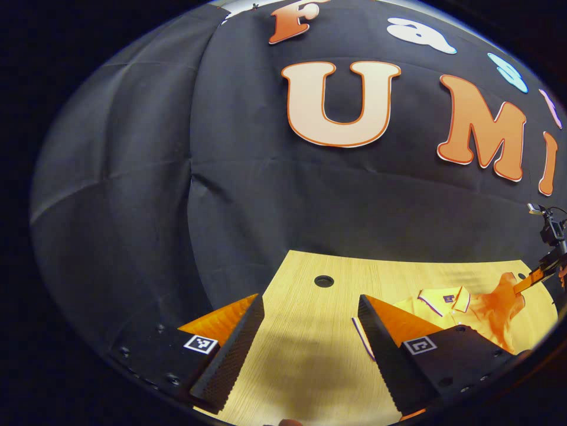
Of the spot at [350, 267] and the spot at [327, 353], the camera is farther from the spot at [350, 267].
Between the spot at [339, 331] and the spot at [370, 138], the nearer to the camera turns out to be the spot at [339, 331].
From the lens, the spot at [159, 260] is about 44.2 centimeters away.
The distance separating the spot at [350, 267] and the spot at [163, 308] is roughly 62.8 centimeters.
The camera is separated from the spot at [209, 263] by 59.9 centimeters.
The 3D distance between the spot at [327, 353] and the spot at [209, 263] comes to 48.5 centimeters.
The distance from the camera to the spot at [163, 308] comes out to 43.4 centimeters.
